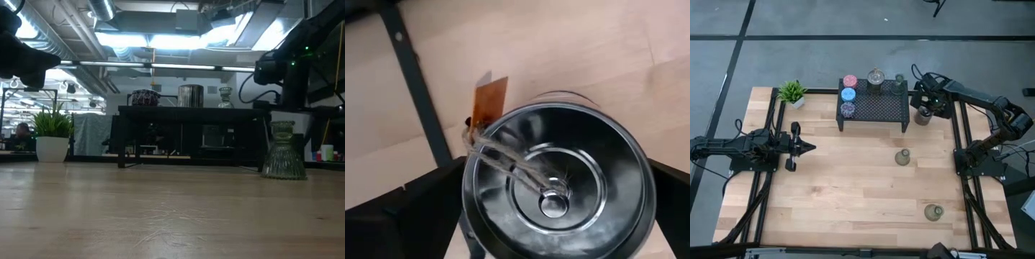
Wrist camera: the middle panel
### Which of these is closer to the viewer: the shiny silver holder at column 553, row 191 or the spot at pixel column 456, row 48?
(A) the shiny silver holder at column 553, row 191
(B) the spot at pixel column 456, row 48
A

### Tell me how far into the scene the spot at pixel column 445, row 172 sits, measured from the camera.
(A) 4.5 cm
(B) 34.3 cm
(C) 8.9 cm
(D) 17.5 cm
C

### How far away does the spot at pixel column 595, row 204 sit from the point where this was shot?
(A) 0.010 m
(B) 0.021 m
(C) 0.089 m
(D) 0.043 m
C

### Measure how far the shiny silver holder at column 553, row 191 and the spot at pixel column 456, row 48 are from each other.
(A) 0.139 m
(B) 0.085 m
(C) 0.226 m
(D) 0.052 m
A

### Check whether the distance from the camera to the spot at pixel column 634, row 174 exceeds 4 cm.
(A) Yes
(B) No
A

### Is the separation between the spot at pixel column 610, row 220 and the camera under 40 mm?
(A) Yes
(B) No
B

